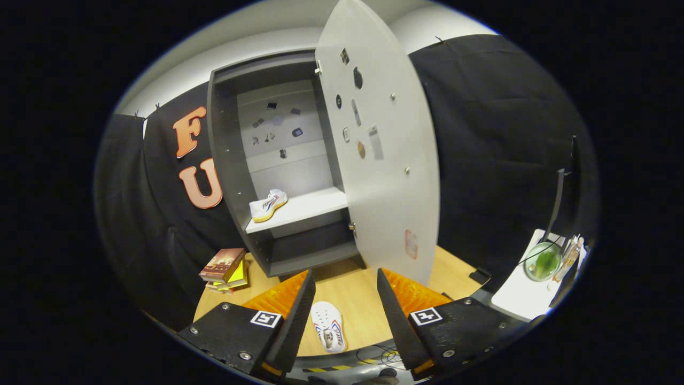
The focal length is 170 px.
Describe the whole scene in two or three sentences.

A cabinet with a dark frame and an open pale door stands on a wooden surface, with a white shoe on its shelf and another white shoe in front of it. A small stack of books sits to the left, and black fabric covers the walls, with large orange letters on the left side. Two dark gripper fingers with orange parts reach in from the bottom of the view.

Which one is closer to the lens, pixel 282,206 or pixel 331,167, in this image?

pixel 282,206

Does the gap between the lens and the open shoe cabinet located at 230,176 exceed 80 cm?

nope

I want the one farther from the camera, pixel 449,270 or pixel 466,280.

pixel 449,270

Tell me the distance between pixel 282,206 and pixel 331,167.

about 28.0 cm

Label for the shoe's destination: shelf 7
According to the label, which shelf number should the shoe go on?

Shelf 7

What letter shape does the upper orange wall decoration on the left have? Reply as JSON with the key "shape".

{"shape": "letter F"}

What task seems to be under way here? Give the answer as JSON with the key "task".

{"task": "putting a pair of shoes into or taking them out of a cabinet"}

